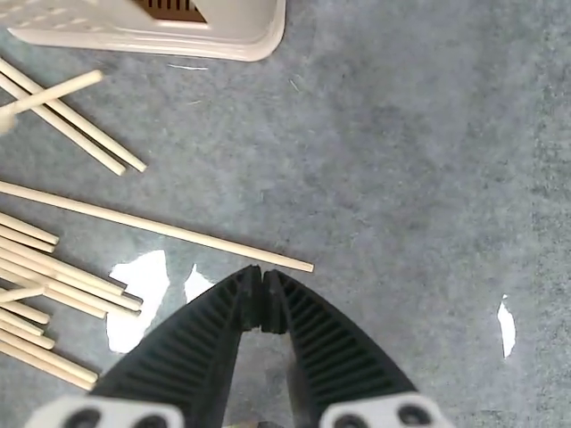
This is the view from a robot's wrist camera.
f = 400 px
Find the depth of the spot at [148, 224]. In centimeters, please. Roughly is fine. 23 cm
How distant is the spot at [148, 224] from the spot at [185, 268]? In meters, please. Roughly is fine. 0.03 m
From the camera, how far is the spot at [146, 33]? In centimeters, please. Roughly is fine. 19 cm
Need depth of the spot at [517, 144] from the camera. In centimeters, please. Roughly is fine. 23 cm
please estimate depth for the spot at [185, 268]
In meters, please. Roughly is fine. 0.24 m
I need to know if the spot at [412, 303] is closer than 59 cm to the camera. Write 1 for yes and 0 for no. 1
